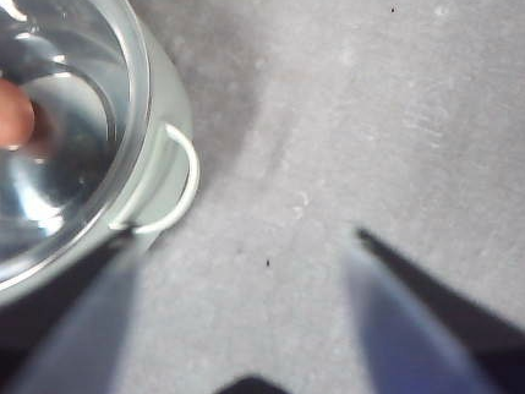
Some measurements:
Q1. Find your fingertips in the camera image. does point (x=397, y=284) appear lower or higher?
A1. lower

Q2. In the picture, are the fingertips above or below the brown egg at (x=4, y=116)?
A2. below

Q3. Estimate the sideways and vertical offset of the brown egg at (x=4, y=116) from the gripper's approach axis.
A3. 0.166 metres to the left, 0.059 metres down

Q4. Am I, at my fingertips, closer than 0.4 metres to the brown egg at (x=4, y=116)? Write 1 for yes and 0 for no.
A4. 1

